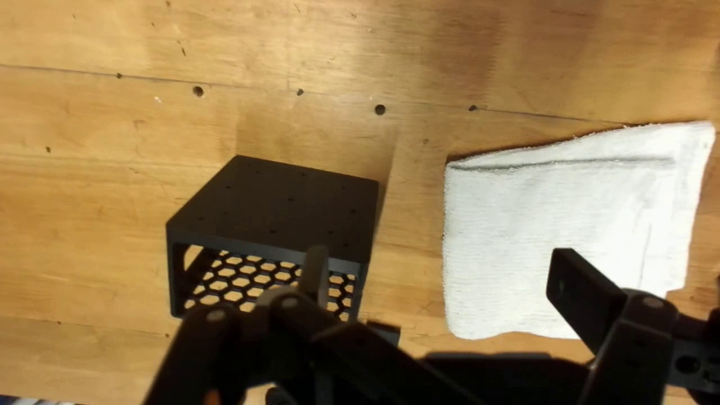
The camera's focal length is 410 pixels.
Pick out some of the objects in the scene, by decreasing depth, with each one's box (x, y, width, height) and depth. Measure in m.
white folded cloth: [443, 122, 272, 217]; 0.362 m
black plastic box: [166, 156, 213, 164]; 0.274 m

